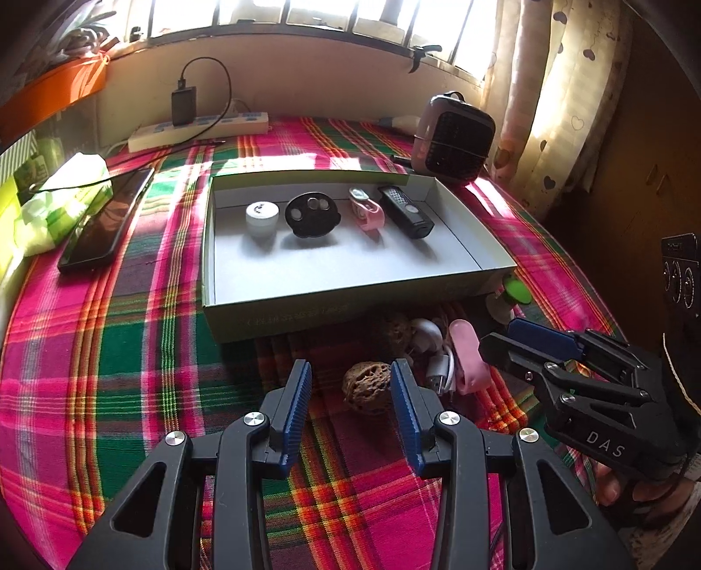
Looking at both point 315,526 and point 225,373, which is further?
point 225,373

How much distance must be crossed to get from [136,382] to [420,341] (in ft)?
0.577

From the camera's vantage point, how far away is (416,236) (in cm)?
24.3

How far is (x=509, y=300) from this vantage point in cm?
19.4

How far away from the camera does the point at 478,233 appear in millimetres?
242

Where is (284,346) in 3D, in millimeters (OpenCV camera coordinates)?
(-39, 29, 157)

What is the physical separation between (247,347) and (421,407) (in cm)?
10.8

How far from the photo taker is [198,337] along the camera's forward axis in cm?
14.6

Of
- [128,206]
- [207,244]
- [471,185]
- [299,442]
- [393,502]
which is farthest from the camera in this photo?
[471,185]

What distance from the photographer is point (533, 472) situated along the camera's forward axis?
4.8cm

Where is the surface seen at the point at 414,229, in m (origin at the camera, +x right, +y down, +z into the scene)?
(0.057, -0.062, 0.234)

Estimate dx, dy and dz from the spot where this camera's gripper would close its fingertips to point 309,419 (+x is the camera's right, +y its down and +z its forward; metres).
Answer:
(-0.022, 0.030, 0.001)

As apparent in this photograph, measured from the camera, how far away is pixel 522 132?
1.329 ft

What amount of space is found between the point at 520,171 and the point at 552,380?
92.0 centimetres

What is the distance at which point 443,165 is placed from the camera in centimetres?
34.5

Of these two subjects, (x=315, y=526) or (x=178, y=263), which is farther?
(x=178, y=263)

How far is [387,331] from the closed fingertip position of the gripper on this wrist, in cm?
3.4

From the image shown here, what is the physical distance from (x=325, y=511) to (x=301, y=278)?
0.150 metres

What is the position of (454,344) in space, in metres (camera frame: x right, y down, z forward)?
(0.065, 0.029, 0.158)

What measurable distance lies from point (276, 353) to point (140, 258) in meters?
0.145

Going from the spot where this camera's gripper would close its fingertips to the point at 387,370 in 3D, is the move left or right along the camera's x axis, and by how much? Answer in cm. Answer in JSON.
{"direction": "right", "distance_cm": 1.9}

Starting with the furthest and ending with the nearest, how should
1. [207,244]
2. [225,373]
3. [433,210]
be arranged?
[433,210] → [207,244] → [225,373]

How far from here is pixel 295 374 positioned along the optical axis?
0.344 ft

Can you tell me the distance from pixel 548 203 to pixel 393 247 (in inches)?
35.91

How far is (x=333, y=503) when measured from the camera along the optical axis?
105mm

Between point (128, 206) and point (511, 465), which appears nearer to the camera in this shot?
point (511, 465)

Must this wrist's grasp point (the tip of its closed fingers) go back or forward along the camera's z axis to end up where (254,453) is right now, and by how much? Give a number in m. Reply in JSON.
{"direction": "back", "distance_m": 0.064}
